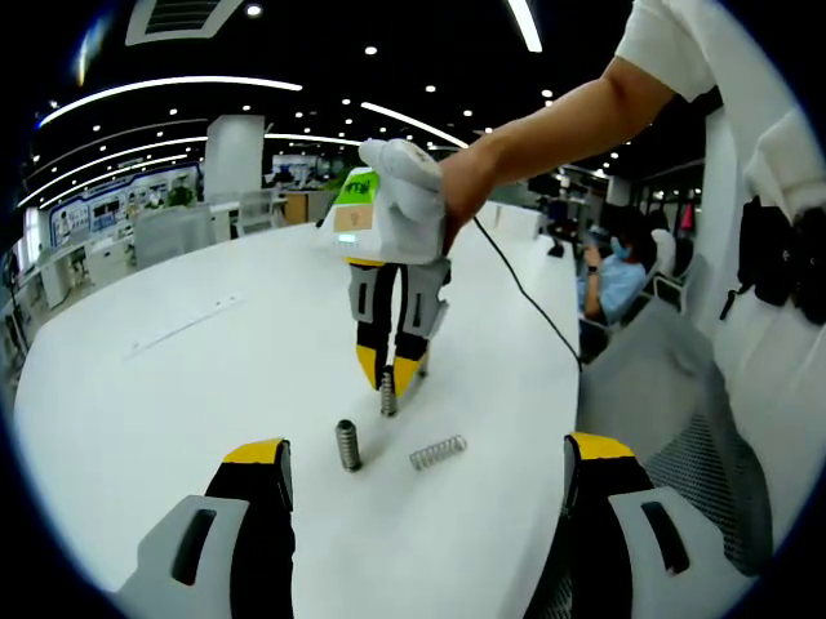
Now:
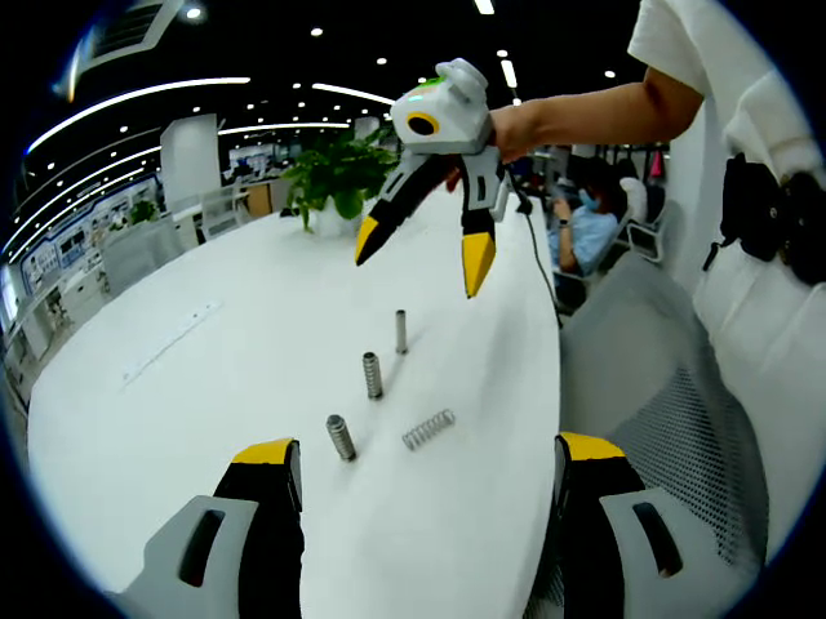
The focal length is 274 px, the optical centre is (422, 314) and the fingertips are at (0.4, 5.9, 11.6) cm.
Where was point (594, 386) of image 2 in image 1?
[608, 429]
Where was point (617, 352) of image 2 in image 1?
[634, 397]
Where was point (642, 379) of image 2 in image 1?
[657, 423]
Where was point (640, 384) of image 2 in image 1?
[656, 428]
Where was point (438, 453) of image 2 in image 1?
[445, 475]
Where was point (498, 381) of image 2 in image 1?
[513, 414]
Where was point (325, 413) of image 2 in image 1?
[337, 418]
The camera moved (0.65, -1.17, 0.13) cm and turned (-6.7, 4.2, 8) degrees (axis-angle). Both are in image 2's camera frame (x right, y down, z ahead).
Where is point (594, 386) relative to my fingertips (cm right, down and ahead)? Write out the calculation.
In image 1: (608, 429)
Lens distortion: too large to triangulate
Depth by eye: about 26.8 cm
Right of the camera: about 20.1 cm
Down from the camera: about 8.4 cm
Offset = (right, down, depth) - fingertips = (20.1, 8.4, 26.8) - (0.4, 5.9, 11.6) = (19.7, 2.5, 15.2) cm
If I closed now, would that point be between the fingertips? no
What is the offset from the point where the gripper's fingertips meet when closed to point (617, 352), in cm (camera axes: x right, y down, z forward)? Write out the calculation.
In image 1: (634, 397)
Lens distortion: too large to triangulate
Depth by eye: about 25.7 cm
Right of the camera: about 22.5 cm
Down from the camera: about 4.5 cm
Offset = (right, down, depth) - fingertips = (22.5, 4.5, 25.7) - (0.4, 5.9, 11.6) = (22.1, -1.4, 14.1) cm
If I closed now, would that point be between the fingertips? no
